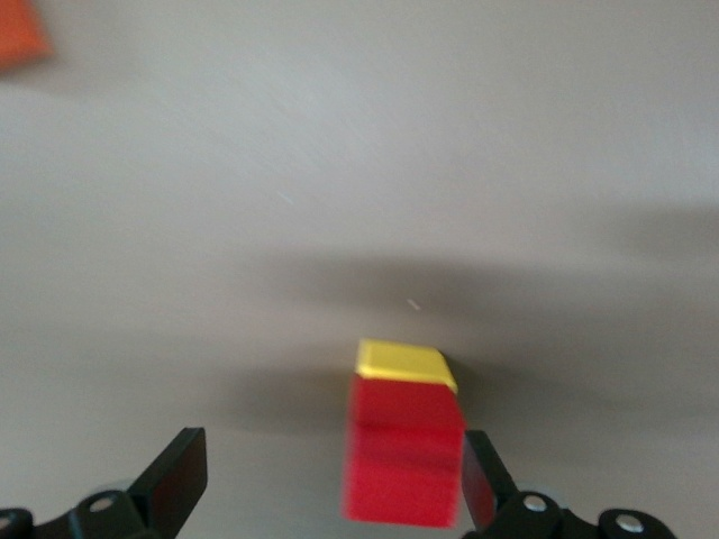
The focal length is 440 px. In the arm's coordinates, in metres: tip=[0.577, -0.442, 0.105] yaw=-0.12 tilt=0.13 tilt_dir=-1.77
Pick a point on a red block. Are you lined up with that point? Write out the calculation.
Red block: at (406, 432)
Going straight down, the gripper lands at: (348, 334)
Offset right in the picture ≈ 0.028 m
Offset up in the picture ≈ -0.009 m
Picture right, in the arm's axes = (cos(yaw), sin(yaw)) = (cos(-0.12), sin(-0.12)) = (0.993, -0.120)
Picture up, in the arm's axes = (-sin(yaw), cos(yaw)) = (0.120, 0.993)
Move = offset right * picture right + offset up * picture up = 0.028 * (0.993, -0.120) + (-0.009) * (0.120, 0.993) = (0.027, -0.012) m
New position = tip + move = (0.577, -0.442) + (0.027, -0.012) = (0.604, -0.454) m
Length of the move = sqrt(0.027^2 + (-0.012)^2) = 0.030 m
Lined up (within 0.02 m)? 0.030 >= 0.02, so no
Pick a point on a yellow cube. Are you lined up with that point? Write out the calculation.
Yellow cube: at (385, 359)
Going straight down, the gripper lands at: (348, 334)
Offset right in the picture ≈ 0.023 m
Offset up in the picture ≈ -0.005 m
Picture right, in the arm's axes = (cos(yaw), sin(yaw)) = (cos(-0.12), sin(-0.12)) = (0.993, -0.120)
Picture up, in the arm's axes = (-sin(yaw), cos(yaw)) = (0.120, 0.993)
Move = offset right * picture right + offset up * picture up = 0.023 * (0.993, -0.120) + (-0.005) * (0.120, 0.993) = (0.022, -0.008) m
New position = tip + move = (0.577, -0.442) + (0.022, -0.008) = (0.599, -0.450) m
Length of the move = sqrt(0.022^2 + (-0.008)^2) = 0.023 m
Lined up (within 0.02 m)? 0.023 >= 0.02, so no
